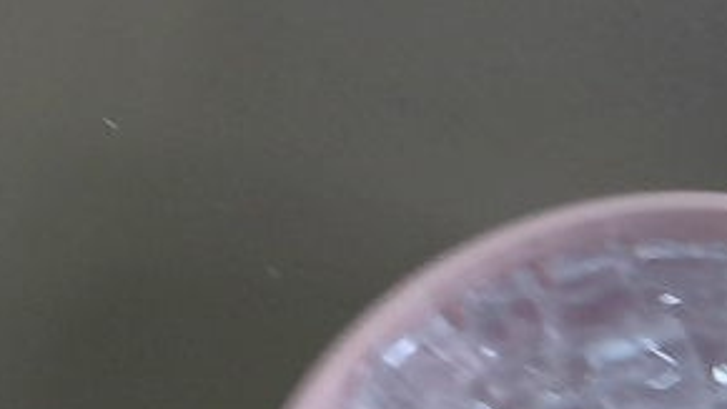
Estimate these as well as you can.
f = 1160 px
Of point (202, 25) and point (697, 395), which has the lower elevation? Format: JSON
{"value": "point (202, 25)"}
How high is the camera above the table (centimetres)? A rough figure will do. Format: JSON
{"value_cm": 35}
